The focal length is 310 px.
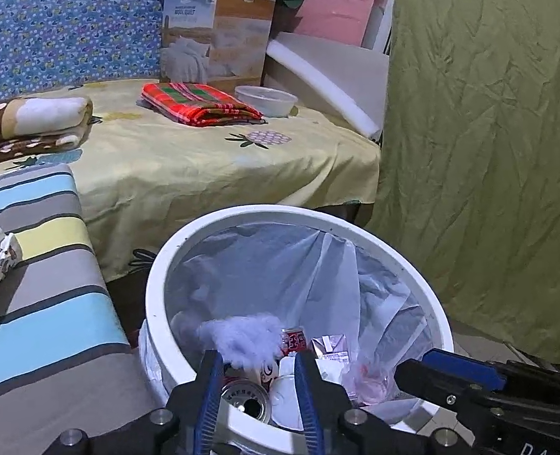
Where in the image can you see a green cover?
(513, 129)

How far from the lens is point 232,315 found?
30.5cm

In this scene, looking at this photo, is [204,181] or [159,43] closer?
[204,181]

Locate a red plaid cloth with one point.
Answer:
[197, 102]

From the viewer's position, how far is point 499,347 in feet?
2.868

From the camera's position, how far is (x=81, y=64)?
984mm

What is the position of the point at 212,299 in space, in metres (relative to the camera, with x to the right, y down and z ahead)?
(-0.066, 0.069, 0.285)

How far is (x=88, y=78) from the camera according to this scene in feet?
3.420

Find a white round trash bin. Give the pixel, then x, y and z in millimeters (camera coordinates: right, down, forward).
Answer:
(170, 258), at (-79, 21, 213)

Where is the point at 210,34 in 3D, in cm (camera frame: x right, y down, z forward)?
(-23.5, -72.4, 94.5)

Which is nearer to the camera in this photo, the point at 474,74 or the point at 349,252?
the point at 349,252

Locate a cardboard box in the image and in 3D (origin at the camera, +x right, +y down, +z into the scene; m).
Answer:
(215, 35), at (-0.220, -0.723, 0.953)

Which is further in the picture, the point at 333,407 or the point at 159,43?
the point at 159,43

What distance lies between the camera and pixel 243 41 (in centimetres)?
105.8

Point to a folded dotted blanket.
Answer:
(1, 129)

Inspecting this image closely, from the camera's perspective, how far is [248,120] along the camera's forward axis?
34.67 inches

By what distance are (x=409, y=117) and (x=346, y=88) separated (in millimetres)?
274

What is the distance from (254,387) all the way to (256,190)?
0.496 meters

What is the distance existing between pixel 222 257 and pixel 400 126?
2.721 feet

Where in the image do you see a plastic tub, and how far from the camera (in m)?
(265,99), 1.013 m

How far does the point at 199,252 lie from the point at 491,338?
1139 mm

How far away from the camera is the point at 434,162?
0.857 meters

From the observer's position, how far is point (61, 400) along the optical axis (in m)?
0.109
